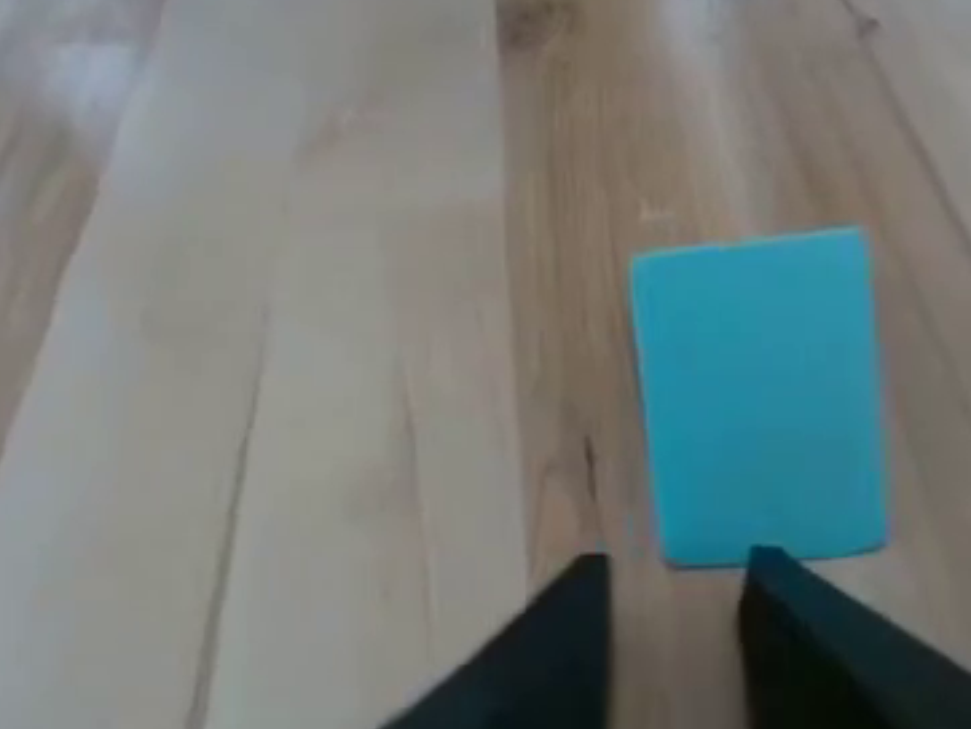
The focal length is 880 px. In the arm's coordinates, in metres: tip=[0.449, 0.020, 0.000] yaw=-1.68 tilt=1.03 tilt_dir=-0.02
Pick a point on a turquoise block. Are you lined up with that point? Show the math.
Turquoise block: pixel (755, 309)
Where the gripper would land if lowered straight down: (690, 608)
Offset right in the image ≈ 0.011 m
Offset up in the image ≈ 0.029 m
Image right, in the arm's axes = (cos(yaw), sin(yaw)) = (cos(-1.68), sin(-1.68)) = (-0.109, -0.994)
Image up, in the arm's axes = (-sin(yaw), cos(yaw)) = (0.994, -0.109)
Move = offset right · image right + offset up · image up = 0.011 · (-0.109, -0.994) + 0.029 · (0.994, -0.109) = (0.028, -0.014) m
New position = tip + move = (0.449, 0.020) + (0.028, -0.014) = (0.477, 0.006) m
Length of the move = √(0.028² + (-0.014)²) = 0.031 m
Lined up (within 0.02 m)? 0.031 ≥ 0.02, so no
